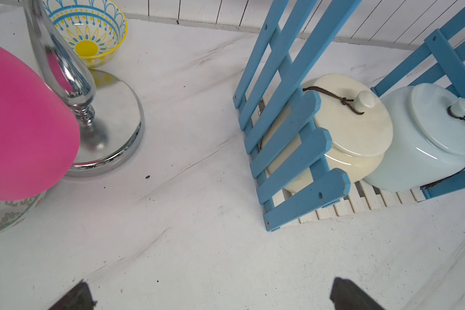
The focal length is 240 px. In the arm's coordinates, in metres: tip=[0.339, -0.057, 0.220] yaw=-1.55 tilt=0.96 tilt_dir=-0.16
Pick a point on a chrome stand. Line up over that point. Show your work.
Chrome stand: pixel (111, 121)
Where the gripper would land: (164, 287)
Gap right in the image ≈ -0.084 m
Gap up in the image ≈ 0.181 m
Image right, in the arm's axes = (cos(yaw), sin(yaw)) = (cos(-1.55), sin(-1.55)) = (0.021, -1.000)
Image up, in the arm's axes = (-sin(yaw), cos(yaw)) = (1.000, 0.021)
Move = gap right × image right + gap up × image up = -0.084 × (0.021, -1.000) + 0.181 × (1.000, 0.021) = (0.179, 0.088) m
Goal = tip + move = (0.339, -0.057) + (0.179, 0.088) = (0.518, 0.031) m
Distance to move = √(0.179² + 0.088²) = 0.199 m
Lined up before moving (within 0.02 m)? 0.199 ≥ 0.02, so no
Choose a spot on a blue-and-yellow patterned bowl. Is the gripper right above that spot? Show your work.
Blue-and-yellow patterned bowl: pixel (89, 21)
Where the gripper would land: (164, 287)
Gap right in the image ≈ -0.142 m
Gap up in the image ≈ 0.339 m
Image right, in the arm's axes = (cos(yaw), sin(yaw)) = (cos(-1.55), sin(-1.55)) = (0.021, -1.000)
Image up, in the arm's axes = (-sin(yaw), cos(yaw)) = (1.000, 0.021)
Move = gap right × image right + gap up × image up = -0.142 × (0.021, -1.000) + 0.339 × (1.000, 0.021) = (0.336, 0.149) m
Goal = tip + move = (0.339, -0.057) + (0.336, 0.149) = (0.675, 0.092) m
Distance to move = √(0.336² + 0.149²) = 0.368 m
Lined up (within 0.02 m)? 0.368 ≥ 0.02, so no
